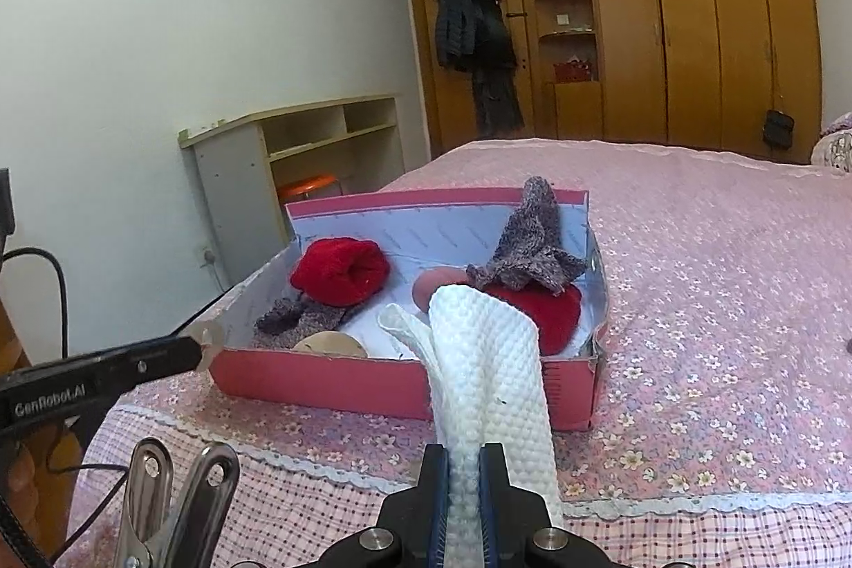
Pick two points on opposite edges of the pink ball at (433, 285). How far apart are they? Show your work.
True size ≈ 4.2 cm
Opposite edges: (414, 299), (459, 268)
Size in pixels = √((459 - 414)² + (299 - 268)²) = 55 px
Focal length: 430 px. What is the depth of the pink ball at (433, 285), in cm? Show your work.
Depth = focal length × true size / size in pixels = 430 × 4.2 / 55 = 32.8 cm
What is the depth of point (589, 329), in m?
0.30
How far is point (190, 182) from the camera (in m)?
1.24
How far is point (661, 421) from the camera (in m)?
0.22
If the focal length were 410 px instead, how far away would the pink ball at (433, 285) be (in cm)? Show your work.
Depth = focal length × true size / size in pixels = 410 × 4.2 / 55 = 31.3 cm
